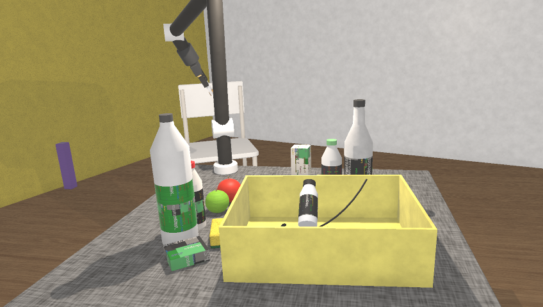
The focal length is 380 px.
Work out how far the bottle at (173,183) is from the camera's viewpoint. Use centimeters. Roughly is fine. Tell me briefly.
=> Depth: 86 cm.
The box at (186,252) nearer to the lens than point (345,201)?
=> yep
Compared to point (151,155), how much farther from the lens is point (212,185) in centimeters? Roughly is fine. Tell me briefly.
=> Something like 44 cm.
